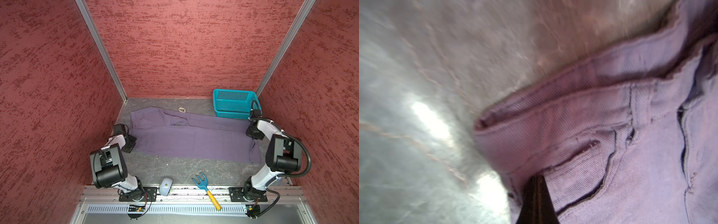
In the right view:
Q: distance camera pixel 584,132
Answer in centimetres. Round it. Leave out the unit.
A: 10
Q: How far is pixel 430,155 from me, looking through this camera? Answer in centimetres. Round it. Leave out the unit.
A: 7
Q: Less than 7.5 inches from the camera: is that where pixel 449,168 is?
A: yes
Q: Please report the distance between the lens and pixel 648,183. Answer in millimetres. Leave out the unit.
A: 138
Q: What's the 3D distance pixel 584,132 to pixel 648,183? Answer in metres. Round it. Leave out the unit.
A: 0.11
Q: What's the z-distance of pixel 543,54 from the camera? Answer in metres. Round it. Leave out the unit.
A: 0.08
